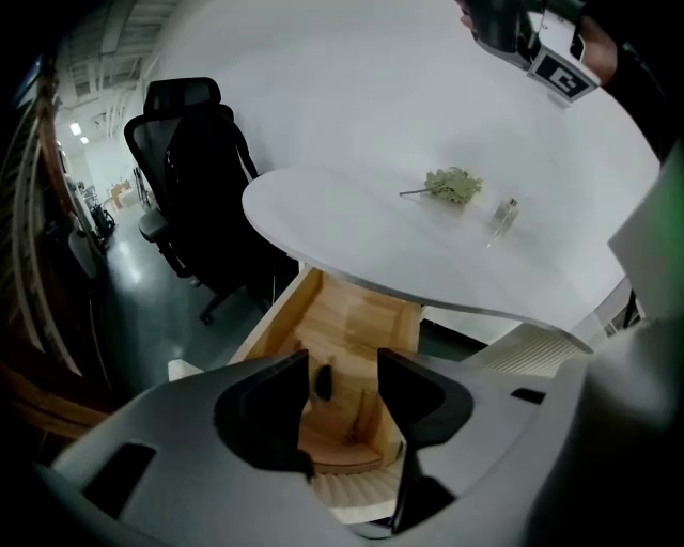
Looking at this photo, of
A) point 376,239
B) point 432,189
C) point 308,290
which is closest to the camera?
point 376,239

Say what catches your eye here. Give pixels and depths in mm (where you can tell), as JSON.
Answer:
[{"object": "makeup", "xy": [322, 381], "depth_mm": 249}, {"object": "light wooden drawer", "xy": [352, 327], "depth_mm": 324}, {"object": "white wall", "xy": [352, 96]}, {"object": "black office chair", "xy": [188, 140]}]

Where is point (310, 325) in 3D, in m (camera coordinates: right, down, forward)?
(-0.064, 0.107, 0.315)

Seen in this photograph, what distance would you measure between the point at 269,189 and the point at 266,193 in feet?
0.07

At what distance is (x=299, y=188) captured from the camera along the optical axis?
23.9 cm

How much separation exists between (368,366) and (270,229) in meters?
0.28

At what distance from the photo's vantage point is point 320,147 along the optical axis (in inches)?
22.88

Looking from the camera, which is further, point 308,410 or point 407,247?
point 308,410

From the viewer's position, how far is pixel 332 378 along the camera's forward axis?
0.836 feet

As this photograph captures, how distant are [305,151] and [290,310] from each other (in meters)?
0.71

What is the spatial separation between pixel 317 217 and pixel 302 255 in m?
0.07

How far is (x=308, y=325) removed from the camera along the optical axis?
1.032ft

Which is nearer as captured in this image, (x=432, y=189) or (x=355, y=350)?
(x=355, y=350)

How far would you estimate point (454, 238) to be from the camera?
20.2cm

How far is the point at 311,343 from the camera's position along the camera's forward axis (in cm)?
29.1

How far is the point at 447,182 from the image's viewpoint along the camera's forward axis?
1.123 ft

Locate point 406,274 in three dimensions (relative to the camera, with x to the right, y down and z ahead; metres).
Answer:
(0.053, 0.001, 0.128)

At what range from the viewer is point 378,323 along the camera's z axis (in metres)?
0.34
